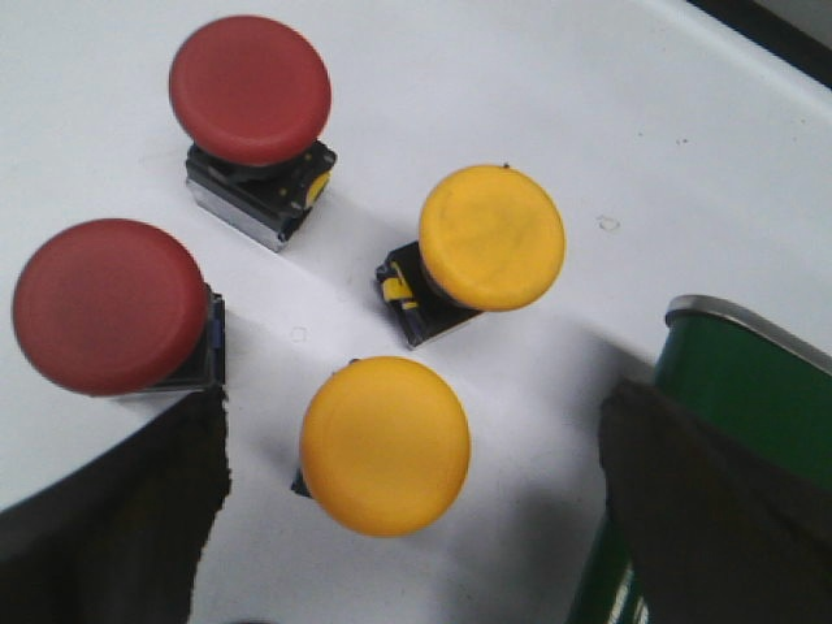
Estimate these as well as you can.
Q1. Suppose a hand passes sideways just in front of the lens, blocking the yellow button seen at 385,442 earlier than the red button seen at 111,298. From which side, left or right, did it enter?
A1. right

Q2. Which side edge, left or right, would the red button seen at 111,298 leave the frame through if it took the longest horizontal path out?
A2. right

